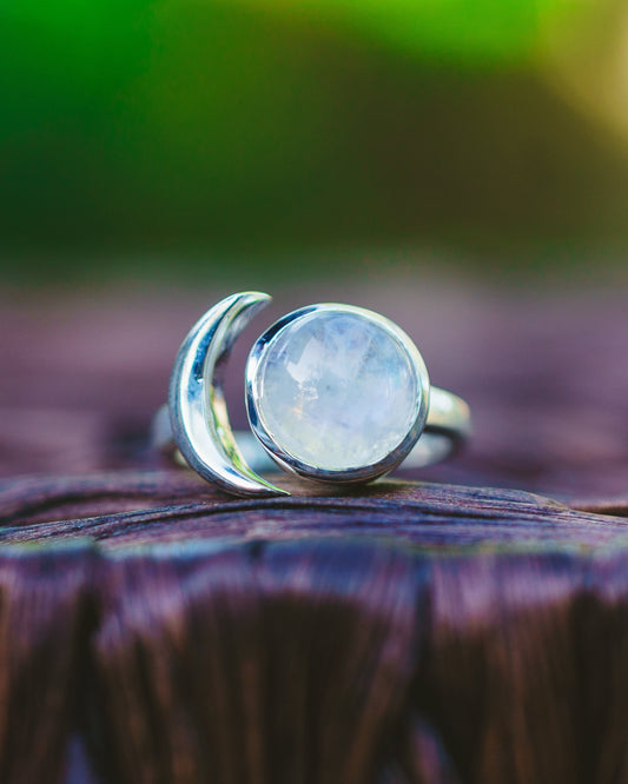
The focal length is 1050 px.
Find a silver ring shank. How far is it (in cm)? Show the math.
Position in the image: (421, 454)
Edge pixels: (154, 445), (468, 429)
Size in pixels = sqrt((468 - 154)^2 + (445 - 429)^2) = 314 px
Real size ≈ 2.4 cm
Distance = focal length * real size / size in pixels = 1050 * 2.4 / 314 = 8.0 cm
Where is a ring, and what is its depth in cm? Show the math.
Position in the image: (306, 398)
Edge pixels: (170, 396), (467, 405)
Size in pixels = sqrt((467 - 170)^2 + (405 - 396)^2) = 297 px
Real size ≈ 1.8 cm
Distance = focal length * real size / size in pixels = 1050 * 1.8 / 297 = 6.4 cm
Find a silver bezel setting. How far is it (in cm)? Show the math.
Position in the image: (321, 470)
Edge pixels: (245, 373), (424, 425)
Size in pixels = sqrt((424 - 245)^2 + (425 - 373)^2) = 186 px
Real size ≈ 1.1 cm
Distance = focal length * real size / size in pixels = 1050 * 1.1 / 186 = 6.2 cm
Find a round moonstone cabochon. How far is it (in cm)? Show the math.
Position in the image: (337, 387)
Edge pixels: (255, 371), (424, 406)
Size in pixels = sqrt((424 - 255)^2 + (406 - 371)^2) = 173 px
Real size ≈ 1.1 cm
Distance = focal length * real size / size in pixels = 1050 * 1.1 / 173 = 6.7 cm
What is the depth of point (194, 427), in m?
0.064
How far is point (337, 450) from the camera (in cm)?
6.4
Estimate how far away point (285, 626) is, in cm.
4.9
